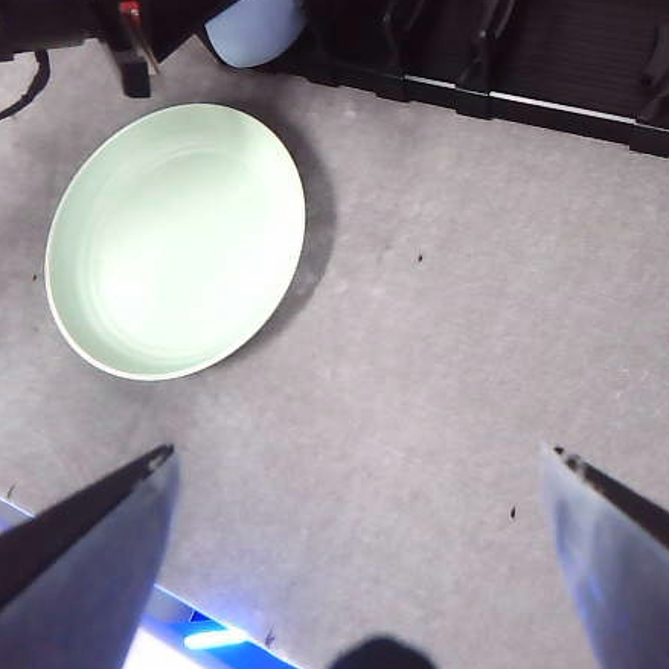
- How wide is the green plate from the gripper's point of view (mm)?
- approx. 198 mm
